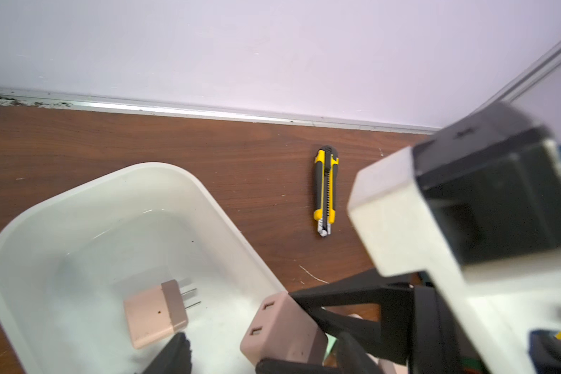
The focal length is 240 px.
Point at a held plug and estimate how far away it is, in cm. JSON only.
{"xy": [281, 333], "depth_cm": 14.1}
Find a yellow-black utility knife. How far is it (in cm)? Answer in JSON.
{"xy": [325, 191], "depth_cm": 36.7}
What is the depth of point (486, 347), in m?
0.066
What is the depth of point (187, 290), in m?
0.249
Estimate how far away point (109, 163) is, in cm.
29.3
